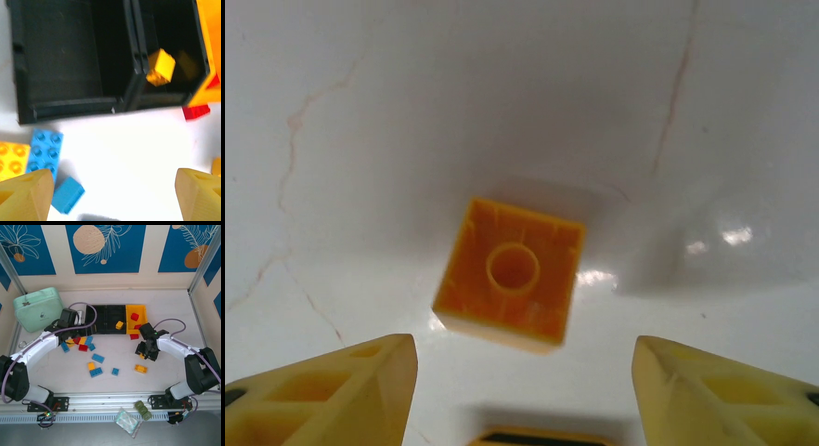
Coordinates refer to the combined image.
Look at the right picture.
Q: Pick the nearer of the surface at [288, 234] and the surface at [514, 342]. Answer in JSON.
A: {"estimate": "surface at [514, 342]"}
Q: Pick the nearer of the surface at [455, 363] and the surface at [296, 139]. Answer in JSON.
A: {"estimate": "surface at [296, 139]"}
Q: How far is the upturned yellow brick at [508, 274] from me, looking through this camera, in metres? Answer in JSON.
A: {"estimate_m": 0.092}
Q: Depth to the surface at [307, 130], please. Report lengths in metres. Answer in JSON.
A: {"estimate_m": 0.105}
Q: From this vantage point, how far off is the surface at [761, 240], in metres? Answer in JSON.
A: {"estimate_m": 0.098}
